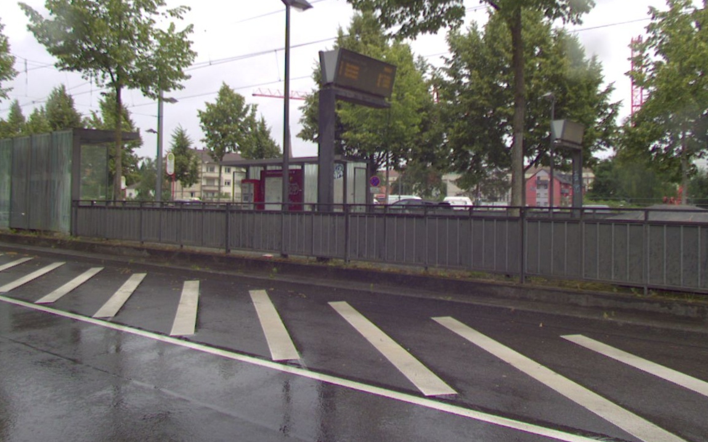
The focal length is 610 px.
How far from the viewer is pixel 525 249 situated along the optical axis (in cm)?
779

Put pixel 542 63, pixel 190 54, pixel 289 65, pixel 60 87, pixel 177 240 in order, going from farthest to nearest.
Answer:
pixel 60 87, pixel 542 63, pixel 190 54, pixel 177 240, pixel 289 65

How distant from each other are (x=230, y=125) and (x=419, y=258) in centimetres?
2130

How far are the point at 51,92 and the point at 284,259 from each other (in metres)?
61.5

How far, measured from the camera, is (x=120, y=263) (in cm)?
1246

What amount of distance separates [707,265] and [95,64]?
39.6 feet

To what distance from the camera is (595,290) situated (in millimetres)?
7216

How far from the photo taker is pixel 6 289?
9.75 m

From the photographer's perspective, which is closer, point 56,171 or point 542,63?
point 56,171

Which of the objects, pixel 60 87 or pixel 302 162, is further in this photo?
pixel 60 87

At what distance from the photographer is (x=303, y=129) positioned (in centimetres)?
3921

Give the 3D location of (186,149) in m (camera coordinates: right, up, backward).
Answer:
(-14.14, 5.89, -50.82)

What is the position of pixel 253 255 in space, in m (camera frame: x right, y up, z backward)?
(-1.86, -0.62, -11.28)

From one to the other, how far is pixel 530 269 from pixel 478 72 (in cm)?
2489

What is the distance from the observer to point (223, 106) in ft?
91.5

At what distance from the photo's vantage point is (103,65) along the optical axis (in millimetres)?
13326

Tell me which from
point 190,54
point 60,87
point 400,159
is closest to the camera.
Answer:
point 190,54

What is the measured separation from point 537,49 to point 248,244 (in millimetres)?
22688

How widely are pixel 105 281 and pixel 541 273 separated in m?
10.0

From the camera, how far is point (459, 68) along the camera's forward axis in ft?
107

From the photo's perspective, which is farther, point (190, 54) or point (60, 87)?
point (60, 87)

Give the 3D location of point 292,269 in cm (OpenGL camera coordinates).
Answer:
(-101, -77, -1013)

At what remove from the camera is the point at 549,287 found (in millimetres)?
7589
